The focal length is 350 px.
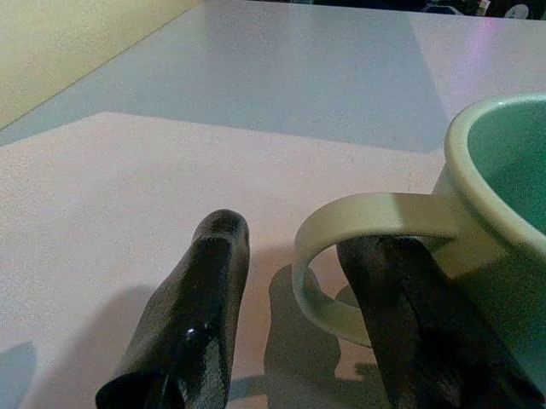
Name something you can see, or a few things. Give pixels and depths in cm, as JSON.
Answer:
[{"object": "table", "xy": [257, 77], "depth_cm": 30.6}, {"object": "green mug", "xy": [478, 221], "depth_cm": 6.9}]

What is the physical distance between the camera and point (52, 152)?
216 millimetres

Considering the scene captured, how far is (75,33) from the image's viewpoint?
1.095 ft

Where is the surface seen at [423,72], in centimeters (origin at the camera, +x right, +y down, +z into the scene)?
(13.9, -11.9, 31.7)

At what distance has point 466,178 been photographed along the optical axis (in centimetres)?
7.0

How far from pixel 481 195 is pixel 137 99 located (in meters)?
0.27

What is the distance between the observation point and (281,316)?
12.7cm

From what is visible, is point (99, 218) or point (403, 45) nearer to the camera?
point (99, 218)

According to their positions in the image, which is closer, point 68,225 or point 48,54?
point 68,225

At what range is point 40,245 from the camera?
15.7 centimetres

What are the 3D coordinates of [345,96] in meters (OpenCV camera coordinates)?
(0.058, -0.084, 0.277)

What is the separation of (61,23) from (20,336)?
0.30 metres

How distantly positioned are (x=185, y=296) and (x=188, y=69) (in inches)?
11.74

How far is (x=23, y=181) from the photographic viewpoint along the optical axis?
194 millimetres

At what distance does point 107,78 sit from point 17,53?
2.64 inches

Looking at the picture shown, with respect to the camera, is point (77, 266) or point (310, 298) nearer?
point (310, 298)

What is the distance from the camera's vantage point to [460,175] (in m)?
0.07

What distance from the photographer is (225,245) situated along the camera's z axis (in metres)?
0.08
